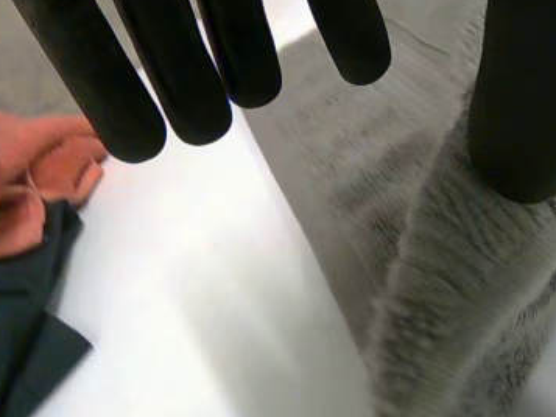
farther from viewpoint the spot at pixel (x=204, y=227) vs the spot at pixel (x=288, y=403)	The spot at pixel (x=204, y=227).
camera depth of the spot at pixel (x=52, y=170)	16.5in.
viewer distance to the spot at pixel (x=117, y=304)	11.5in.
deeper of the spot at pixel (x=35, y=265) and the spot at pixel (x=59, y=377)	The spot at pixel (x=35, y=265).
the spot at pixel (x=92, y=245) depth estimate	13.8in.
